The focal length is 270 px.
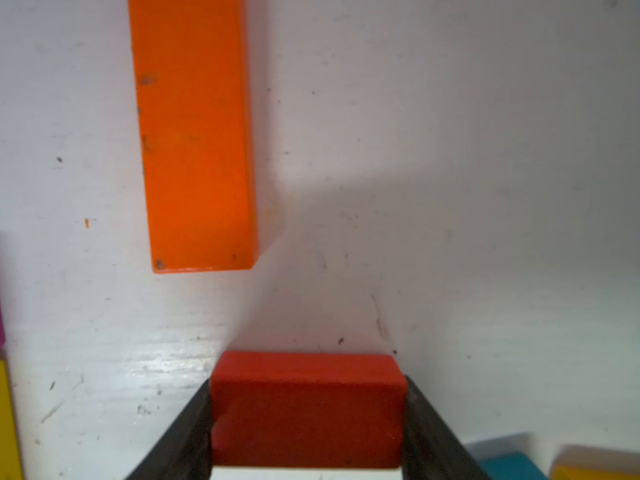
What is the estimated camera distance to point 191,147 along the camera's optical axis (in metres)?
0.071

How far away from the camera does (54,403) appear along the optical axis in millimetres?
88

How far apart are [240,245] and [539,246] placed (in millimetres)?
101

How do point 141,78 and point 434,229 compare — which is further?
point 434,229

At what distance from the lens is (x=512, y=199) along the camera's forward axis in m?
0.096

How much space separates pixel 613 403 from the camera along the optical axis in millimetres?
112

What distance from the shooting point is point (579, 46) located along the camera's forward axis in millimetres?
92

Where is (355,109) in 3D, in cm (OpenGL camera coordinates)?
(1.1, 3.9, -8.6)

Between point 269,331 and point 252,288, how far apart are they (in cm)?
1.6

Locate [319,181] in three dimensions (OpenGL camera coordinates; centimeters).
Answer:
(-0.1, 1.8, -8.8)

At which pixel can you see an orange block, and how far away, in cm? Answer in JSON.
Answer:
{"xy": [195, 137], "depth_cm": 7.1}

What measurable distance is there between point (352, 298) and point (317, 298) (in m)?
0.012

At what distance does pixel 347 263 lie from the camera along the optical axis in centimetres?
9.4

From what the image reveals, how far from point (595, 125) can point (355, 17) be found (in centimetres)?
8.6

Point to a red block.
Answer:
(307, 409)

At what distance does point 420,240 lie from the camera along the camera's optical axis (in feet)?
0.312

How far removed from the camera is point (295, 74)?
0.082m

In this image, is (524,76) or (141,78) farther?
(524,76)
